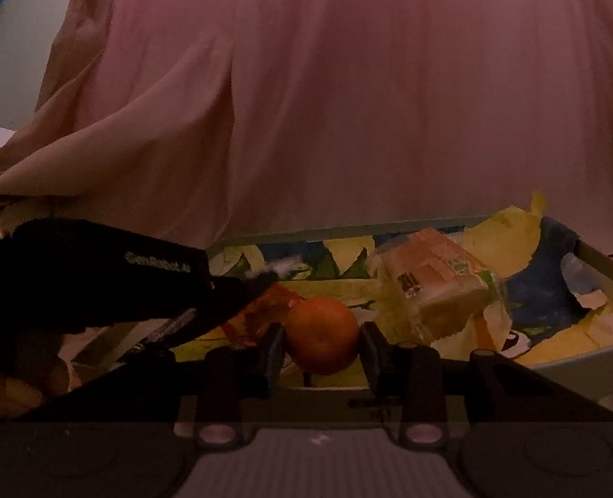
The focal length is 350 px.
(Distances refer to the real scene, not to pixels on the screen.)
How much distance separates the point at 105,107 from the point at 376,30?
0.379m

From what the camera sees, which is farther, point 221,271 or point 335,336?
point 221,271

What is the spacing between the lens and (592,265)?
0.635 feet

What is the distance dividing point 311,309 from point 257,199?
30.4 centimetres

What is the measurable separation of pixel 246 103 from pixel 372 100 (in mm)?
159

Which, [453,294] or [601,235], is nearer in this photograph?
[453,294]

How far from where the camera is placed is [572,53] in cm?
31.3

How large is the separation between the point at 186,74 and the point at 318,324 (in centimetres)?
33.5

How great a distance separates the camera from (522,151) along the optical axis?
366 mm

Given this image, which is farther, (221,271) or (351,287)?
(221,271)

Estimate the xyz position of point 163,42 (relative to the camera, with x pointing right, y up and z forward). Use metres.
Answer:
(-0.198, 0.280, 0.390)

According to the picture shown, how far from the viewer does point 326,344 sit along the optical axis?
0.442 ft

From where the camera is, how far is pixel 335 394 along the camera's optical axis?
13.2 cm

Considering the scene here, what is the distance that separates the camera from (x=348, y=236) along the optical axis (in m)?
0.385

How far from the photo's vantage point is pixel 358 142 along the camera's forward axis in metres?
0.418

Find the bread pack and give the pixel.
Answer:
(442, 288)

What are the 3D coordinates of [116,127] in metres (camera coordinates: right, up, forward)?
(-0.188, 0.118, 0.295)

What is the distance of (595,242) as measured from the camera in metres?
0.370
